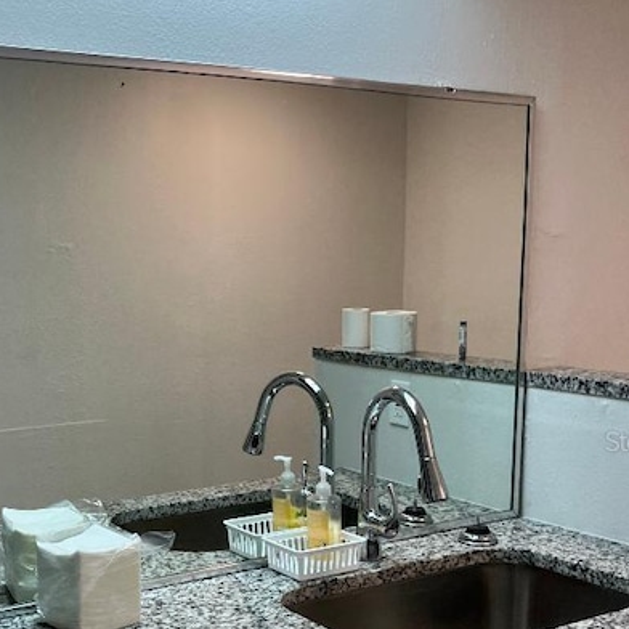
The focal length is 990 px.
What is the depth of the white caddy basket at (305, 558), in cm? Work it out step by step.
Endpoints: (264, 555), (364, 555)
Real span ≈ 18.0 cm
Span in the image = 364 - 264 = 100 px
Depth = focal length * real span / span in the image = 990 * 18.0 / 100 = 178.2 cm
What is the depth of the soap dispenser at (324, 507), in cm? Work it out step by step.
Endpoints: (323, 465), (323, 547)
Real span ≈ 14.9 cm
Span in the image = 547 - 465 = 82 px
Depth = focal length * real span / span in the image = 990 * 14.9 / 82 = 179.9 cm
